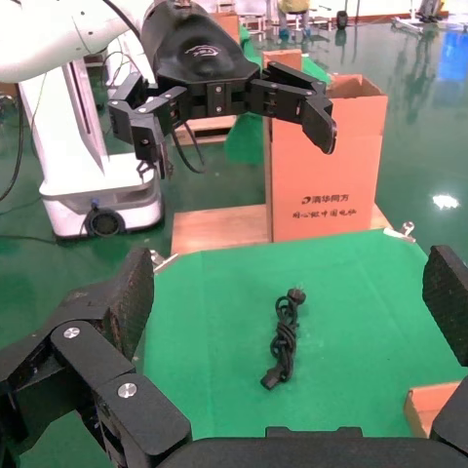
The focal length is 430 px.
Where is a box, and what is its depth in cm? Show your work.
Pixel: (320, 184)
Edges: (266, 159), (379, 155)
Size in pixels = √((379 - 266)² + (159 - 155)²) = 113 px
Actual size ≈ 39.1 cm
Depth = focal length · actual size / size in pixels = 430 · 39.1 / 113 = 148.8 cm
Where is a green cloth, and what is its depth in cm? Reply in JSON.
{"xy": [374, 351], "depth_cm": 69.6}
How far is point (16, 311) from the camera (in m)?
1.77
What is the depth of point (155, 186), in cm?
211.7
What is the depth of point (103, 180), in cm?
198.2
